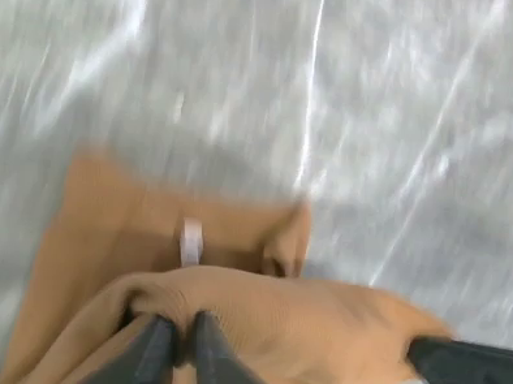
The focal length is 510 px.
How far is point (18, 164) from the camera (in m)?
0.231
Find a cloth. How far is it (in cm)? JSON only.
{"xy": [306, 363], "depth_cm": 22.4}
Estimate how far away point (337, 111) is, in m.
0.319
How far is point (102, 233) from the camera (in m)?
0.258
